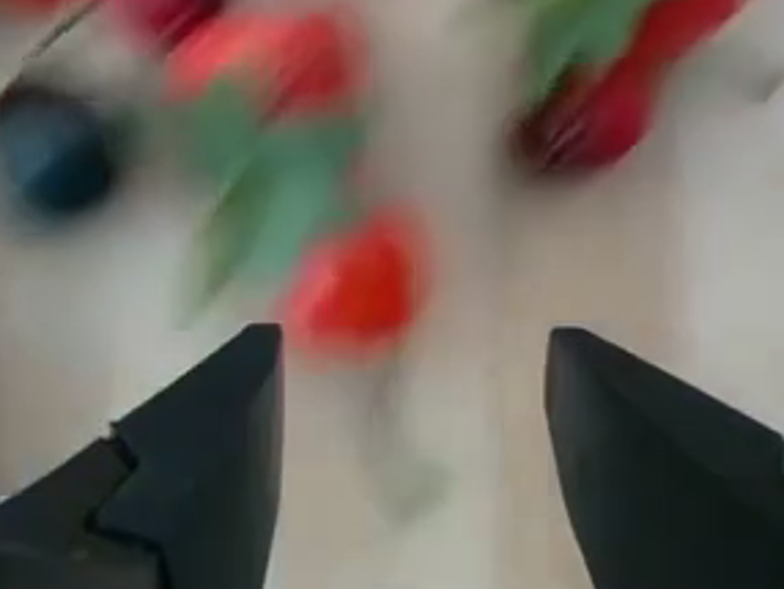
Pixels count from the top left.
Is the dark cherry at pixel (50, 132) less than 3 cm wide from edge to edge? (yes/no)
yes

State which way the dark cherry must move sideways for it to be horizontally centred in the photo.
right

